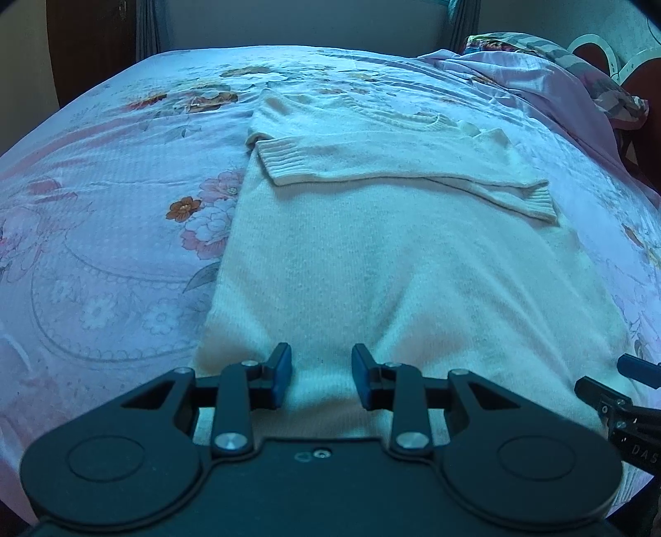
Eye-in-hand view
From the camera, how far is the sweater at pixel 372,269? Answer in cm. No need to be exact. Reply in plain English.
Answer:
20cm from the camera.
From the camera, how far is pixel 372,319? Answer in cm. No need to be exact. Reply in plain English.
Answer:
17cm from the camera.
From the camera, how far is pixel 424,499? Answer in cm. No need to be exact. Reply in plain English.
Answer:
4cm from the camera.
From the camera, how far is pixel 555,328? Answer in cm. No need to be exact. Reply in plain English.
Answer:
18cm from the camera.
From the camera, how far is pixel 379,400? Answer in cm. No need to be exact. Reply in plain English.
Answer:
10cm from the camera.
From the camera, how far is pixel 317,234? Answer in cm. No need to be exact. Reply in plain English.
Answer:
22cm from the camera.
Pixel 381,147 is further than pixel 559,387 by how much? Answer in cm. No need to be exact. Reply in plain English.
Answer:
Around 16cm deeper.
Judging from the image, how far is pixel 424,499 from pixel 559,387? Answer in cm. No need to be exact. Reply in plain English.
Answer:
About 17cm apart.
